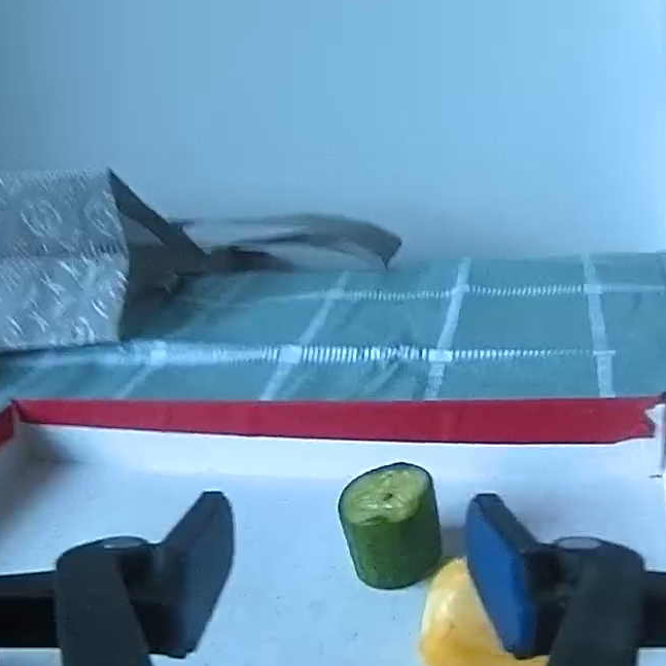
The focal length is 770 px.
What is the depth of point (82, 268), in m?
0.499
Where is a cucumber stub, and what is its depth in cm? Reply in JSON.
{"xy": [392, 527], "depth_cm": 24.2}
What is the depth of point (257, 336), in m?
0.489
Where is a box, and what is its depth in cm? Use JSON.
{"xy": [334, 416], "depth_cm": 32.5}
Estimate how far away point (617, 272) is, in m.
0.519
